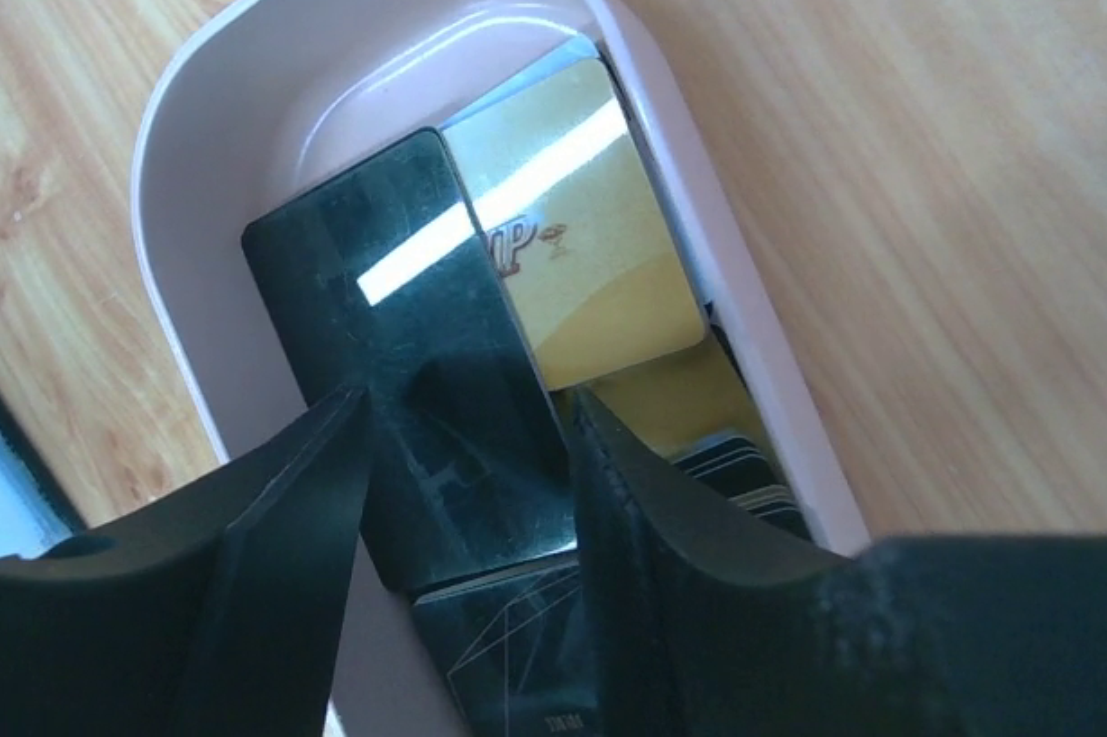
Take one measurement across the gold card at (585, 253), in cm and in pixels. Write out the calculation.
Real size ≈ 5.3 cm
Endpoints: (521, 92), (630, 367)
Size in pixels = sqrt((630 - 521)^2 + (367 - 92)^2) = 296 px
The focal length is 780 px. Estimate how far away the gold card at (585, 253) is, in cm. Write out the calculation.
Distance = focal length * real size / size in pixels = 780 * 5.3 / 296 = 14.0 cm
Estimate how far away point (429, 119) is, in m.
0.164
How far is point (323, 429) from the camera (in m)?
0.118
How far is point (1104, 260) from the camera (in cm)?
12.4
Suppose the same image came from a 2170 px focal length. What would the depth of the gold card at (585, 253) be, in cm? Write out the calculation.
Distance = focal length * real size / size in pixels = 2170 * 5.3 / 296 = 38.9 cm
